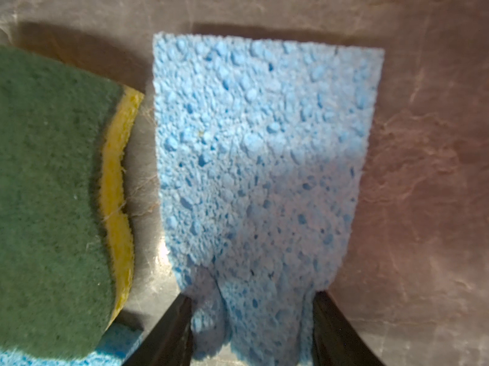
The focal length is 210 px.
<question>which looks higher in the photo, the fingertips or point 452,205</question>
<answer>point 452,205</answer>
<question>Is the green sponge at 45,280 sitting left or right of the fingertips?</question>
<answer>left</answer>
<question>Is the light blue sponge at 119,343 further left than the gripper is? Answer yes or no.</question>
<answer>yes</answer>
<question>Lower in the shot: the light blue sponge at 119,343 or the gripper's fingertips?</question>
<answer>the light blue sponge at 119,343</answer>
